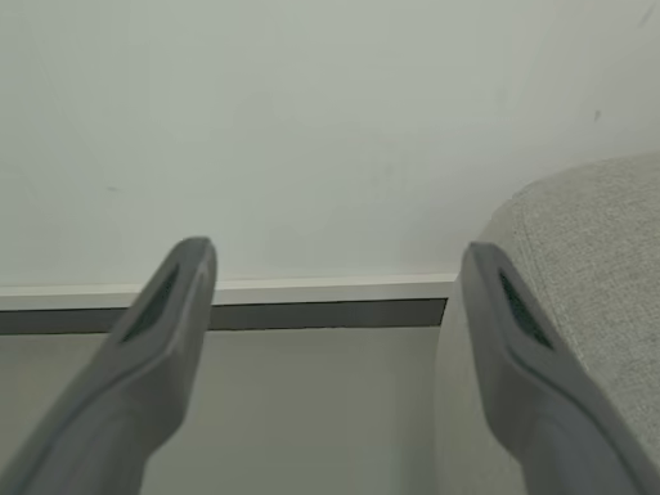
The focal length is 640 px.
- Tell me the distance between the camera and the spot at pixel (x=228, y=67).
- about 57.1 centimeters
- Tell me the distance between the camera and the spot at pixel (x=135, y=55).
- about 57.0 centimeters
- Tell me the distance between the camera and the spot at pixel (x=540, y=54).
- about 54.6 centimeters
- Tell me the distance between the camera and the spot at pixel (x=143, y=81).
- about 58.5 centimeters
- Tell me the distance between the camera and the spot at pixel (x=59, y=126).
- about 61.6 centimeters
- Tell me the distance between the camera and the spot at pixel (x=120, y=390).
- about 7.9 centimeters
- What is the distance between the camera and the spot at pixel (x=170, y=287)?
- about 9.6 centimeters
